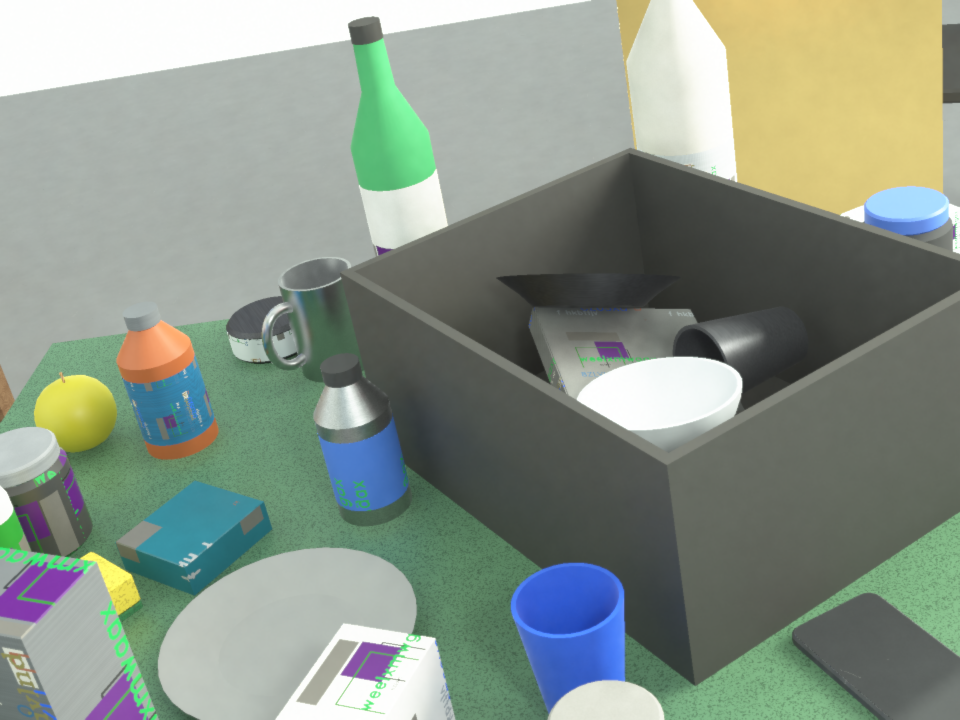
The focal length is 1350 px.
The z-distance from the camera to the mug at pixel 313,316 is 124.3 cm.
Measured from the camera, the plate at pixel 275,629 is 96.5 cm away.
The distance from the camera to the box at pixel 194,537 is 104.0 cm.
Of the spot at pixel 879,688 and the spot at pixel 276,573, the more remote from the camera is the spot at pixel 276,573.
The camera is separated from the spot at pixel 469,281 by 114.0 cm.
